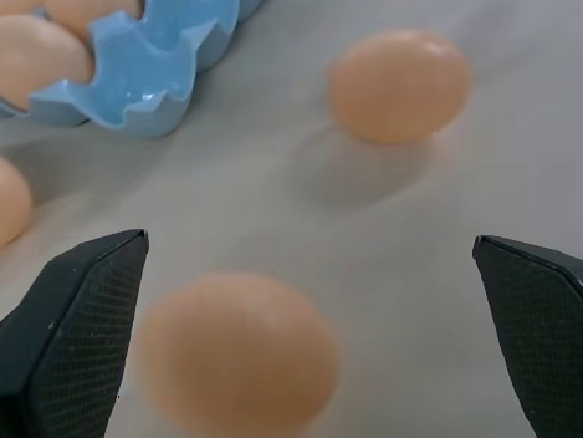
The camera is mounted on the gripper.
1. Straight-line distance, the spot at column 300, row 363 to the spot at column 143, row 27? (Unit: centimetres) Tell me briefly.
~18 centimetres
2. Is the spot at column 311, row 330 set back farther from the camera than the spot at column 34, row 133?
No
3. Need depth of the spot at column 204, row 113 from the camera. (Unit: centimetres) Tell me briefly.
Roughly 23 centimetres from the viewpoint.
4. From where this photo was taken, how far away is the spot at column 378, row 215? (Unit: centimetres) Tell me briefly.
It's about 17 centimetres away.
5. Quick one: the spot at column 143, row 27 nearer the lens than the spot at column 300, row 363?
No
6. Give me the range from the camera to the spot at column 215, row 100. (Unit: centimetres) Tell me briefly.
Close to 24 centimetres.
